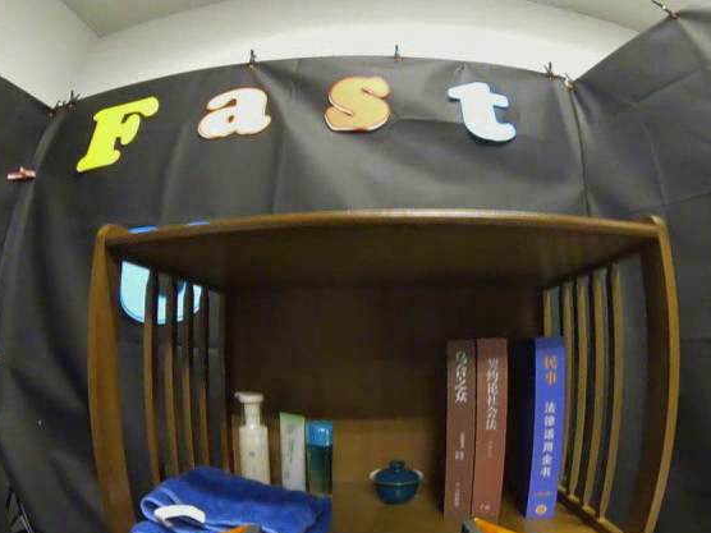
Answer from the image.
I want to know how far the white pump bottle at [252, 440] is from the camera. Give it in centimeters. Approximately 52.3 cm.
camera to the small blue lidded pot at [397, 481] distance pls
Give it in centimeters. Approximately 48.5 cm.
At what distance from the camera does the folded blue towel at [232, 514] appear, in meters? Approximately 0.333 m.
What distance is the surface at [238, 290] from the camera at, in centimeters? Approximately 68.4 cm.
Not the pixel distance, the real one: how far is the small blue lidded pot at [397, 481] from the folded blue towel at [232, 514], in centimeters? Approximately 24.3 cm.
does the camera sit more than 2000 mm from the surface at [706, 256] Nope.
